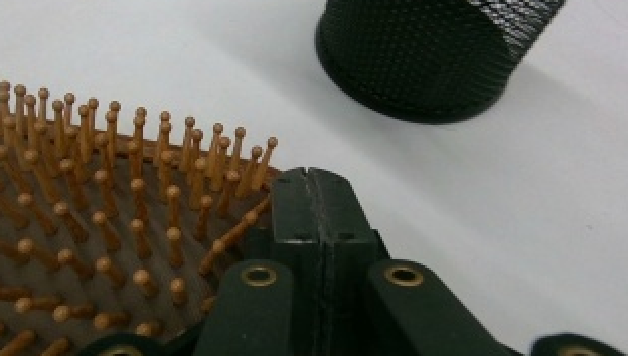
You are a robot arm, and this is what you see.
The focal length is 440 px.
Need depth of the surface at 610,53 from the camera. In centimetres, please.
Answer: 21.3
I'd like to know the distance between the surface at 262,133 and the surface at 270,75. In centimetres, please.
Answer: 3.0
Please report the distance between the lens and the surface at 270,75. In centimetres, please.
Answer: 17.6
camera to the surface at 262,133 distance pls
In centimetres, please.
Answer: 15.9
